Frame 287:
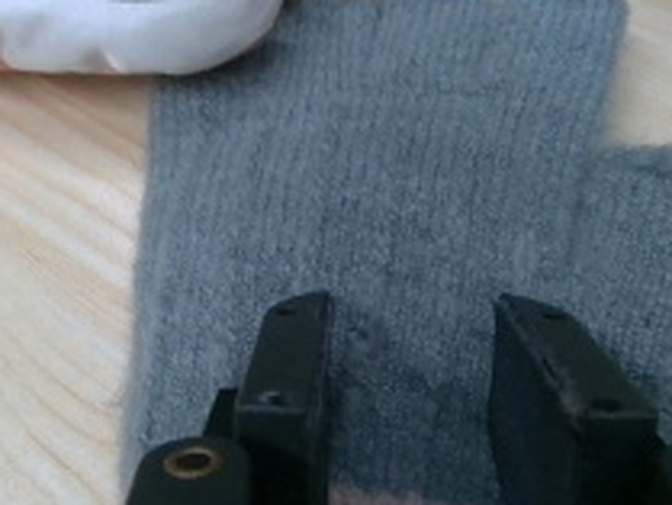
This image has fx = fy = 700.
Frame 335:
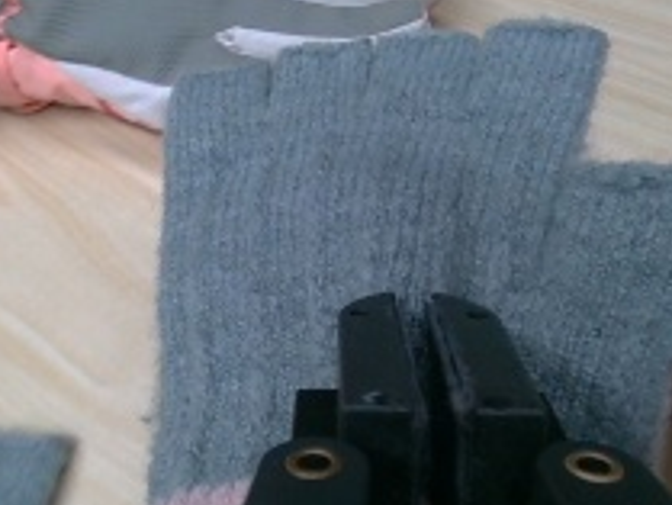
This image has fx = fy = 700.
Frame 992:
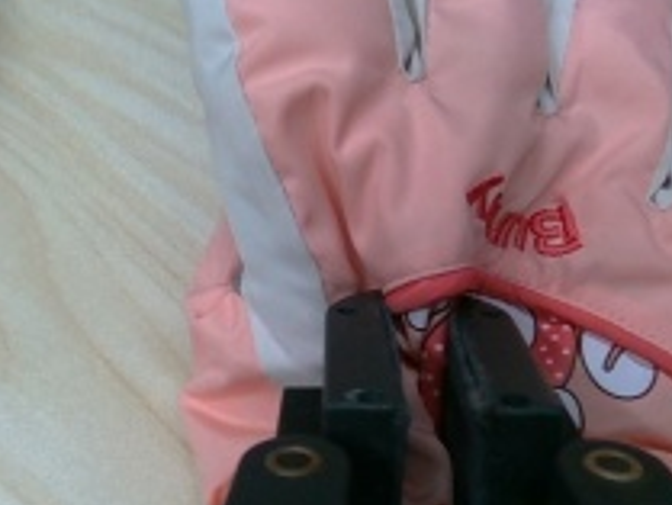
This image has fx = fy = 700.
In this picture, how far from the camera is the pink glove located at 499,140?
4 inches.
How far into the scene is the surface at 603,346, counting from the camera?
Somewhere near 4 inches.
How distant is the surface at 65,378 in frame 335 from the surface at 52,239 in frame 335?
About 2 inches.
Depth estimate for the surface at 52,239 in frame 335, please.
Around 9 inches.
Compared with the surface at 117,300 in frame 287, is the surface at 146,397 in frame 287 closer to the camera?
yes
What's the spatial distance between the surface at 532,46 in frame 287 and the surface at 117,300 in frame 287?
Around 4 inches, point to point.
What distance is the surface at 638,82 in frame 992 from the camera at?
Maybe 4 inches.
